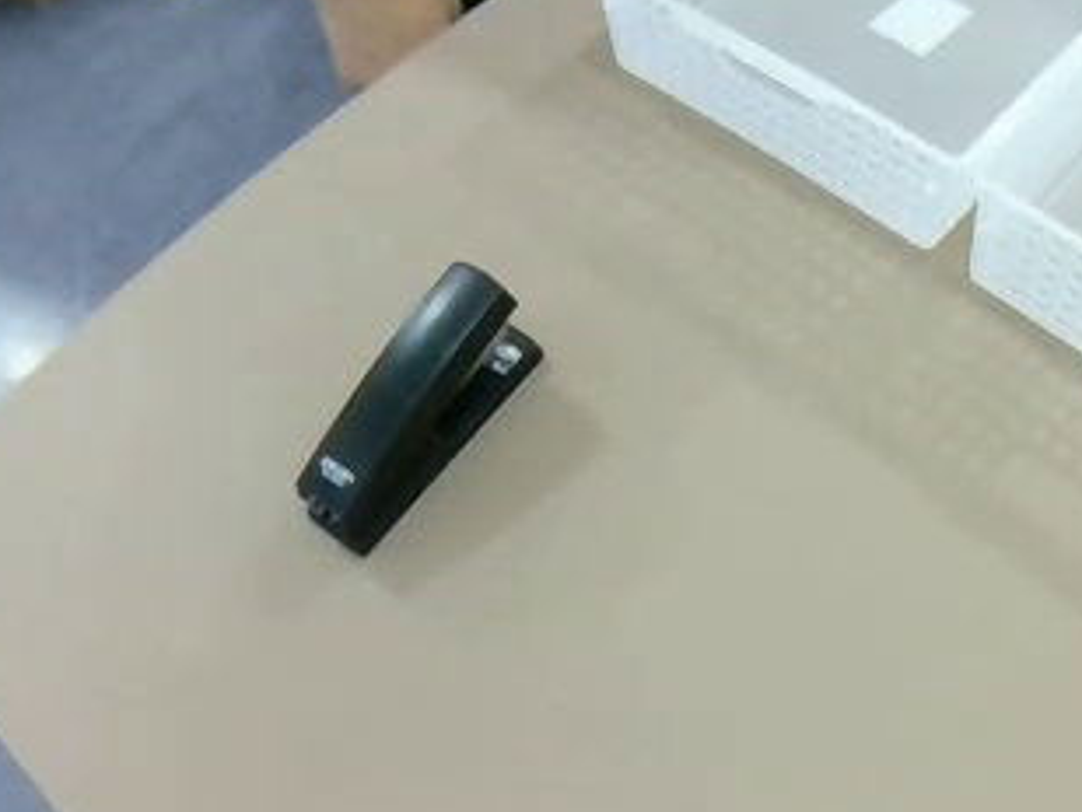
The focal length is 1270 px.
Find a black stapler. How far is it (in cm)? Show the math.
Pixel: (456, 358)
Edges: (320, 526), (508, 296)
Size in pixels = sqrt((508 - 320)**2 + (526 - 296)**2) = 297 px
Physical size ~ 11.7 cm
Distance = focal length * physical size / size in pixels = 1270 * 11.7 / 297 = 50.0 cm
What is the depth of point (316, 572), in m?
0.51
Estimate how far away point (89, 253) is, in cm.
172.4
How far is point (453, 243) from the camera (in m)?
0.57
